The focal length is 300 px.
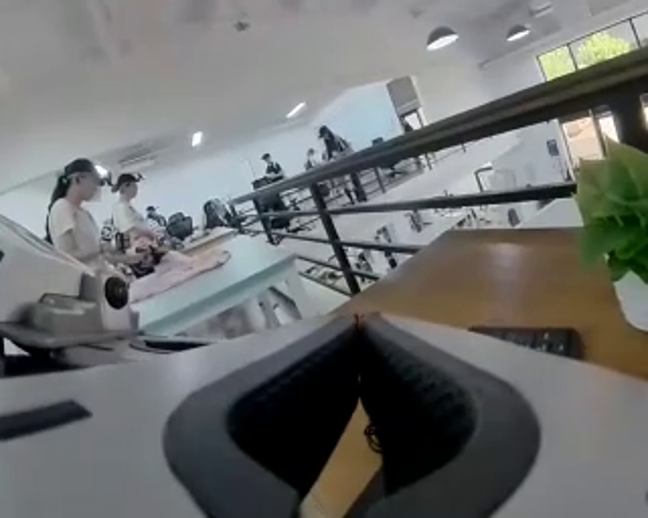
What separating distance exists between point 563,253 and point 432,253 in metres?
0.31

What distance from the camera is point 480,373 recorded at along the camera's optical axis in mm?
75

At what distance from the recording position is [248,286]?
113.7 centimetres

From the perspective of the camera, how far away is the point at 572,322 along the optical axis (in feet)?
1.07

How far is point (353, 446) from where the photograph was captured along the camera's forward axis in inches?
13.39

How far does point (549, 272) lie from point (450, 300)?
0.565 feet

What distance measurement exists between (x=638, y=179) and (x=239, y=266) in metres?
1.31

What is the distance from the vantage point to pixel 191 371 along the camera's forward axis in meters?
0.08

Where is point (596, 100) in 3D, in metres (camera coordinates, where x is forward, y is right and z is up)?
(0.381, 0.504, 0.258)

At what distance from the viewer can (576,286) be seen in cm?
37.4

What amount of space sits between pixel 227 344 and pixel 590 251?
0.33 metres

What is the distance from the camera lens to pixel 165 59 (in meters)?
3.26

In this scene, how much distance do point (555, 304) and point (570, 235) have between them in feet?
0.70

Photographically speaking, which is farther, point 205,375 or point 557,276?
point 557,276

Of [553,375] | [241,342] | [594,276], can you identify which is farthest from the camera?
[594,276]

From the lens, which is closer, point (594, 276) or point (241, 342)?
point (241, 342)

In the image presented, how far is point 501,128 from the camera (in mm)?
591

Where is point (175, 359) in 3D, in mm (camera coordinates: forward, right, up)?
(87, -42, -30)

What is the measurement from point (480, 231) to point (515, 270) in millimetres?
230

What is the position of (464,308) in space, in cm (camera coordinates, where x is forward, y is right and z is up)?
(47.6, 22.1, -8.8)

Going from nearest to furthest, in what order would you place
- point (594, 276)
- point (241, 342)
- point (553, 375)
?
1. point (553, 375)
2. point (241, 342)
3. point (594, 276)

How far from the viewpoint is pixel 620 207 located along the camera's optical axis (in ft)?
0.72
